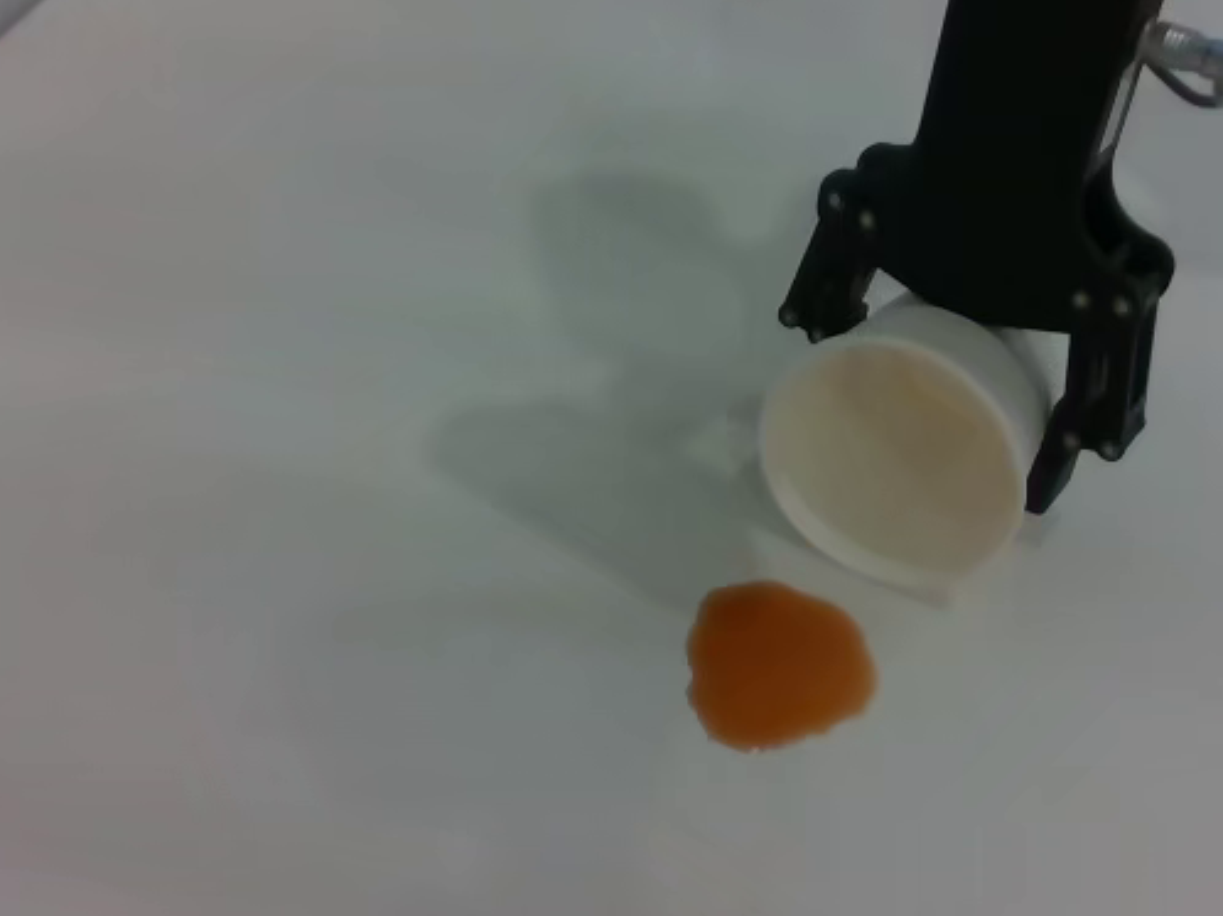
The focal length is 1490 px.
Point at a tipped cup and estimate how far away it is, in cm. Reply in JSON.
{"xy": [895, 453], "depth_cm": 40.2}
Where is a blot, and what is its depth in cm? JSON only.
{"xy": [777, 661], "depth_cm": 38.5}
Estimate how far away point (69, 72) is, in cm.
55.3
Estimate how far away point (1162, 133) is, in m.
0.585
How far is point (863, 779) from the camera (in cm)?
36.2
